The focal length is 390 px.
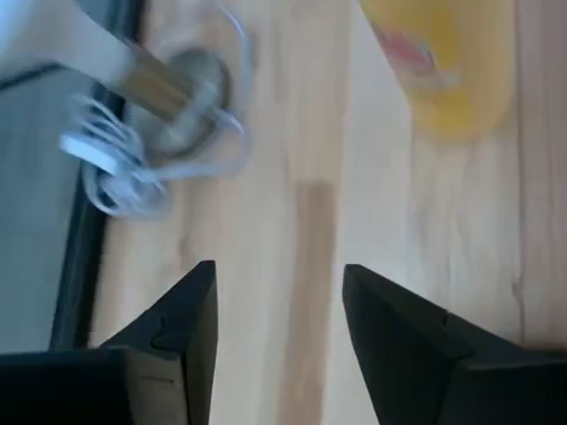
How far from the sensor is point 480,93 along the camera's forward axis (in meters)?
0.183

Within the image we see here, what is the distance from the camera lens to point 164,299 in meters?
0.078

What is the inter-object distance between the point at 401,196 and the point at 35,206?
1.855m

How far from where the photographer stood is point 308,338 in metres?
0.246

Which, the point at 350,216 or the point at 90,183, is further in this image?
the point at 90,183

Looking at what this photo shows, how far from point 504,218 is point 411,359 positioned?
16.6cm

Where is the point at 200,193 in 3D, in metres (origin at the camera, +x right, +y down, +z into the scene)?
(-0.068, -0.016, 0.316)

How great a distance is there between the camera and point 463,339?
0.217ft

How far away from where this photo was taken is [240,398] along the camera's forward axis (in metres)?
0.261

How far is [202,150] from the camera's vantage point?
32.1 centimetres

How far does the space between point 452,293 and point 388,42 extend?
0.436 feet

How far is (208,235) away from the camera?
0.991 feet

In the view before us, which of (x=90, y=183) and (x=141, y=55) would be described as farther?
(x=90, y=183)

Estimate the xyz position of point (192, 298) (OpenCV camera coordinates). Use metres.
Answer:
(-0.019, 0.018, 0.080)

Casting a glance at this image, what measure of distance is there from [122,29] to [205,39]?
11.5 centimetres

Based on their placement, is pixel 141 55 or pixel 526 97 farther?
pixel 141 55

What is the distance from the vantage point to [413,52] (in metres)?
0.150
